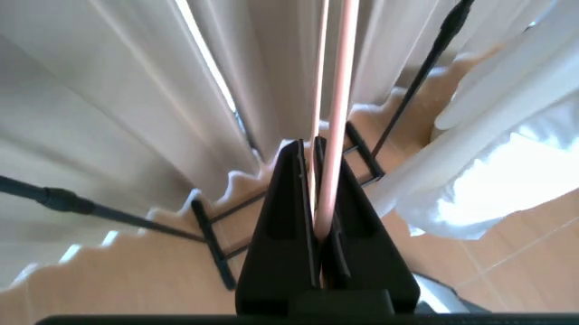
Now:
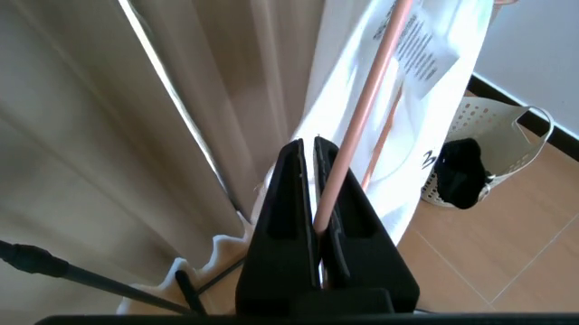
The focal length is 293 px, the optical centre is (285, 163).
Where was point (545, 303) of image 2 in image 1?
[537, 279]
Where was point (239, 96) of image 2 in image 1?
[268, 40]
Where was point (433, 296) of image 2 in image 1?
[431, 257]
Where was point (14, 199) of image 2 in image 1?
[41, 132]
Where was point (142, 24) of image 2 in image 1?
out of view
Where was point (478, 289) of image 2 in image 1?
[475, 257]
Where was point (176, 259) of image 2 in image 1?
[193, 190]
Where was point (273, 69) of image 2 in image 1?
[309, 13]
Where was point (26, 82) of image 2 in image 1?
[41, 16]
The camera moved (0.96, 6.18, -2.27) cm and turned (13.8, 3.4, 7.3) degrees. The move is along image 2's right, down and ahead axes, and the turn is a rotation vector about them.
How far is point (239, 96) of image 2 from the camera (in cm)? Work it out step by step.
In image 1: (268, 40)
Lens distortion: small
With the camera's turn undone = (268, 40) rotated by (-13.8, -3.4, -7.3) degrees = (242, 120)
Disparity in y = 120 - 96 = 24 px
Pixels from centre = 120 - 163 = -43 px
Depth = (focal length × move down - pixels from centre × move ahead) / disparity = (293 × 6.18 - (-43) × (-2.27)) / 24 = (1810.74 - 97.61) / 24 = 1713.13 / 24 = 71.4 cm
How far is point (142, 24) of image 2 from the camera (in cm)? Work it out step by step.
In image 1: out of view, so can't triangulate
Estimated depth ≈ 47.0 cm
